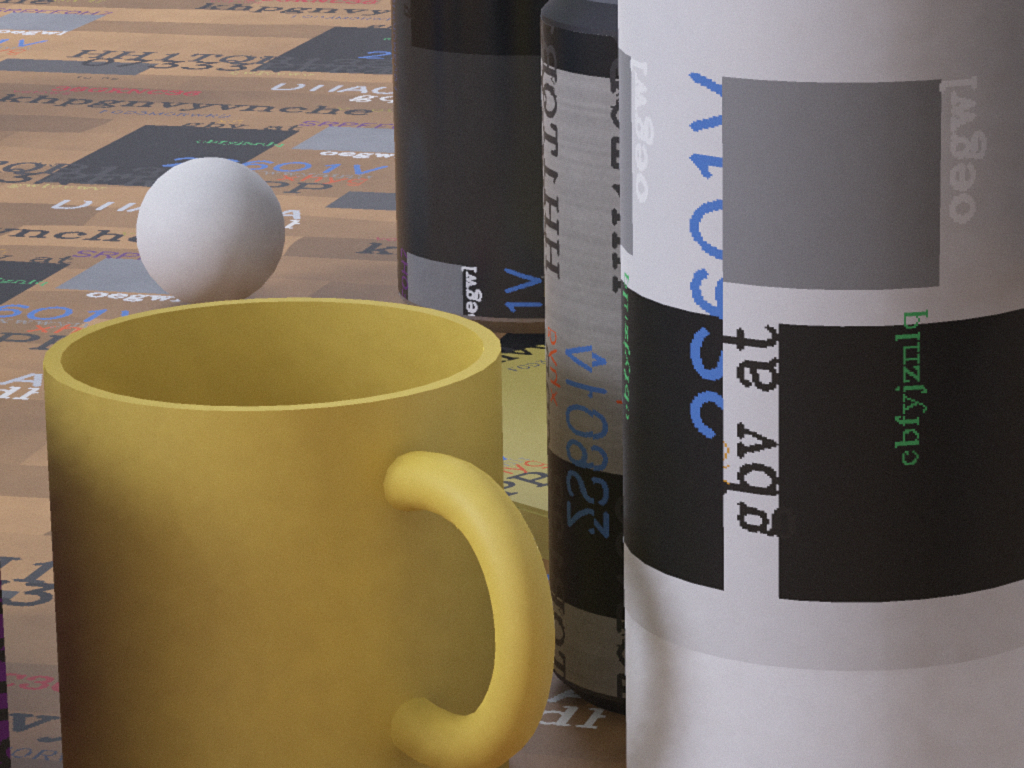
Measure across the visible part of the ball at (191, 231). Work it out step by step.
True size ≈ 3.9 cm
Opposite edges: (137, 236), (284, 223)
Size in the image = √((284 - 137)² + (236 - 223)²) = 148 px
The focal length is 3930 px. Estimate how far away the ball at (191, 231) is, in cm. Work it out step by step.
Distance = focal length × true size / size in the image = 3930 × 3.9 / 148 = 103.6 cm
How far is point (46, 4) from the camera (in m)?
1.550
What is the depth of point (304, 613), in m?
0.662
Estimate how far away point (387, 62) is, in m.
1.411
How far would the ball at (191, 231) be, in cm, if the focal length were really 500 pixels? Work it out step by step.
Distance = focal length × true size / size in the image = 500 × 3.9 / 148 = 13.2 cm
